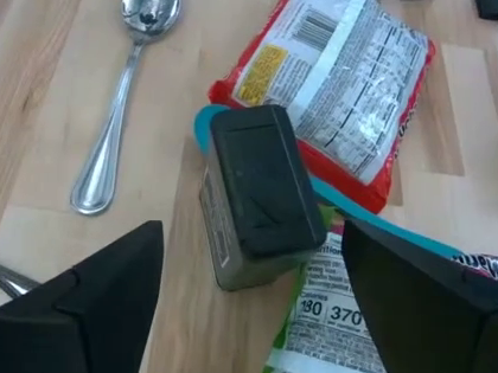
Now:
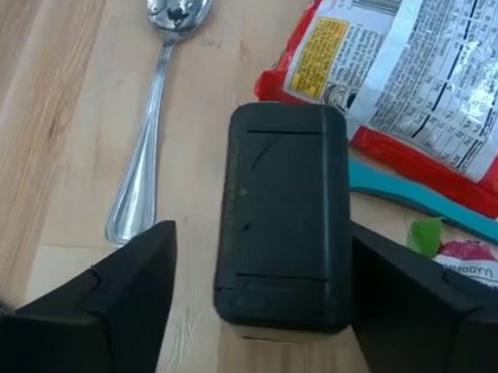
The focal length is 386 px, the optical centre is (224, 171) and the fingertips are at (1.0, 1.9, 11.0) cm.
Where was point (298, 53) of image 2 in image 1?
[245, 70]
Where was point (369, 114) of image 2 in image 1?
[295, 125]
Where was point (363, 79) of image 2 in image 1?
[293, 98]
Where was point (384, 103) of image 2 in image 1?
[307, 118]
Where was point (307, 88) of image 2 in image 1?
[250, 98]
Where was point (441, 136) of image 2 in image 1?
[345, 148]
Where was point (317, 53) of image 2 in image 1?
[260, 72]
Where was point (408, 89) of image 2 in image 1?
[325, 109]
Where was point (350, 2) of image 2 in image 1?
[290, 35]
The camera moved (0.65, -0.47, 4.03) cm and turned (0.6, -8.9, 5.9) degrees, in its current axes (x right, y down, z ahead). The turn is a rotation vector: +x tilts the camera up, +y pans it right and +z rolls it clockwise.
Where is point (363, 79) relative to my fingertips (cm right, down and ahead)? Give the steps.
Match in image 1: (293, 98)
Lens distortion: small, but the shift is too small to rely on once the turn is undone
Estimated depth ~ 16.3 cm
Right of the camera = (x - centre x) * depth / focal length = (363 - 224) * 16.3 / 386 = 5.9 cm
Down from the camera = (y - centre y) * depth / focal length = (79 - 171) * 16.3 / 386 = -3.9 cm
Offset = (right, down, depth) - fingertips = (5.9, -3.9, 16.3) - (1.0, 1.9, 11.0) = (4.9, -5.8, 5.3) cm
Between the fingers? no
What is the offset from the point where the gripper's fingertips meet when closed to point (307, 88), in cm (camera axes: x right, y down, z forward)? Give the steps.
Match in image 1: (250, 98)
Lens distortion: small
Without the rotation = (250, 98) rotated by (-0.6, 8.9, -5.9) degrees = (303, 95)
Parallax in y = 95 - 88 = 7 px, too small to triangulate
Estimated depth ~ 17.0 cm
Right of the camera = (x - centre x) * depth / focal length = (307 - 224) * 17.0 / 386 = 3.7 cm
Down from the camera = (y - centre y) * depth / focal length = (88 - 171) * 17.0 / 386 = -3.7 cm
Offset = (right, down, depth) - fingertips = (3.7, -3.7, 17.0) - (1.0, 1.9, 11.0) = (2.7, -5.6, 6.0) cm
Between the fingers? no
